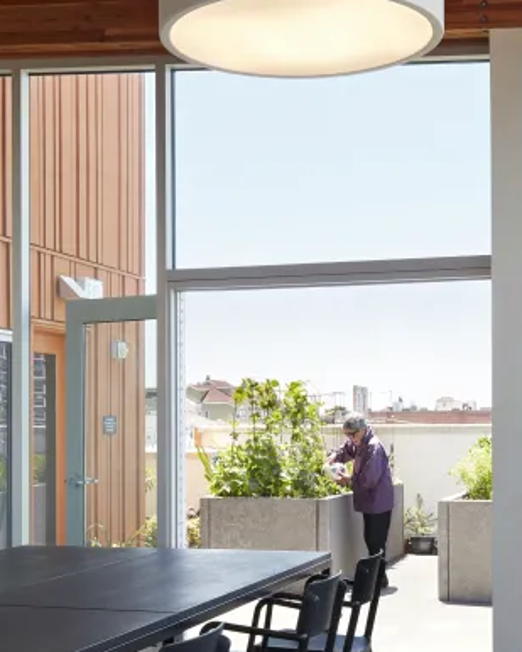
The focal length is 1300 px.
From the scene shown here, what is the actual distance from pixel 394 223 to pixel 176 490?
78.1 inches

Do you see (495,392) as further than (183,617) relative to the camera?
Yes

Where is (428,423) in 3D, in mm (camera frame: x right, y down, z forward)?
(943, 547, 7319)

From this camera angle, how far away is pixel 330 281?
24.0ft

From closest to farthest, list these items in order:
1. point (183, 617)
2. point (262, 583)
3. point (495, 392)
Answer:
point (183, 617), point (262, 583), point (495, 392)

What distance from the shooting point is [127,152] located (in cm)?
768

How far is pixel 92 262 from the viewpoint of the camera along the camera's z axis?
7.79m

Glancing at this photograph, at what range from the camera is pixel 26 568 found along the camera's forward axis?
5033 mm

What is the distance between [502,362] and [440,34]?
3.22 m

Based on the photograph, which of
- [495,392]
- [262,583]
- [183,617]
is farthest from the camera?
[495,392]

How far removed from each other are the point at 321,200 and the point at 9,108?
1.97 meters

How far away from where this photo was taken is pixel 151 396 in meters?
7.58

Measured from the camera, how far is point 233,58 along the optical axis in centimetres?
403

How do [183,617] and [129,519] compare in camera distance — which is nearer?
[183,617]

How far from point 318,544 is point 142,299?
70.9 inches

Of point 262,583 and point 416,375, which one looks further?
point 416,375

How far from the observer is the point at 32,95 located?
7.84m

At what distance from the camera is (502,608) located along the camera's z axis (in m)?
6.73

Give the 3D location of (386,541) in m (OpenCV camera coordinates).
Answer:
(0.79, 1.35, 8.15)

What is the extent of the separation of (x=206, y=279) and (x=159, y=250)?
0.33 meters

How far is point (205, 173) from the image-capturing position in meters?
7.48

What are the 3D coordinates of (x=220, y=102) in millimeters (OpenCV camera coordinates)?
(-231, -1281, 7508)

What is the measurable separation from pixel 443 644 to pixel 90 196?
3.30 m
